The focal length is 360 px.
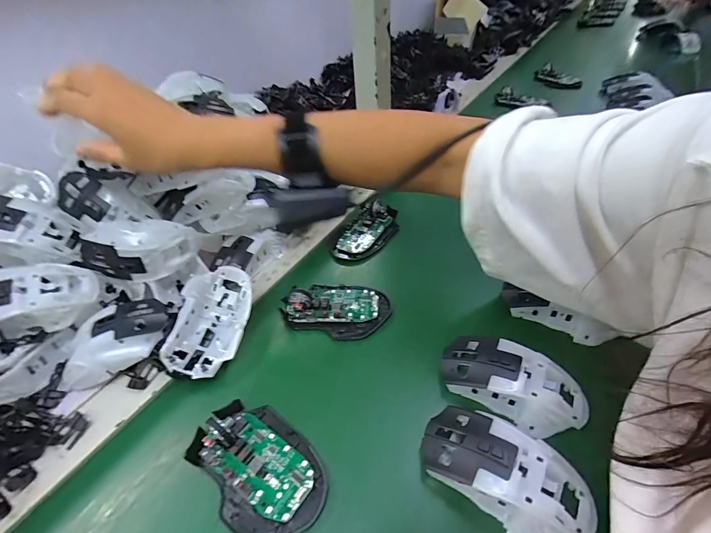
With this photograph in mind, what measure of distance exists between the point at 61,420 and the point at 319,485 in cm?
23.8

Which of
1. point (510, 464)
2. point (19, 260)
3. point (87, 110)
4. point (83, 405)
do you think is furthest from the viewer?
point (19, 260)

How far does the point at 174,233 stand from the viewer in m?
0.393

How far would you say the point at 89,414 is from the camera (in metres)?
0.327

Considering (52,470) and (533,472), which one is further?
(52,470)

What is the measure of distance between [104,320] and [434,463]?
1.051 feet

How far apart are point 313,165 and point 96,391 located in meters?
0.294

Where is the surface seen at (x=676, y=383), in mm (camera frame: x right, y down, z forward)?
(161, 59, 182)

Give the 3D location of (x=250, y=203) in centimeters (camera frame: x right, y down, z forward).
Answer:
(-12.8, -7.8, 44.3)

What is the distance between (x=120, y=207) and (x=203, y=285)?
0.147m

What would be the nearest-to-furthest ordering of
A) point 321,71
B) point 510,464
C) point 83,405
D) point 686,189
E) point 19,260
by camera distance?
point 686,189 → point 510,464 → point 83,405 → point 19,260 → point 321,71

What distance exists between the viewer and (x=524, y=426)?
28.8 centimetres

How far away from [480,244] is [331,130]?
16.8 cm

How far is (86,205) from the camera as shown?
40.7cm

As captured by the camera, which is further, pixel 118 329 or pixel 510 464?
pixel 118 329

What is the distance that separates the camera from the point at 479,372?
11.71 inches

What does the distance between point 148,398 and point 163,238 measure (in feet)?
0.529

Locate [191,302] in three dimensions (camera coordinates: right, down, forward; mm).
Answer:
(-164, 36, 362)

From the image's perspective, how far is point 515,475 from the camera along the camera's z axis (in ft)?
0.771

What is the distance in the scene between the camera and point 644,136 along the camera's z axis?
210 mm

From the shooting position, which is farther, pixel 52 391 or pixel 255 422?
pixel 52 391

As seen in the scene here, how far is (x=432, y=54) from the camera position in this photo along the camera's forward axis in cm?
106.5

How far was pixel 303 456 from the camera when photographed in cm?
27.9
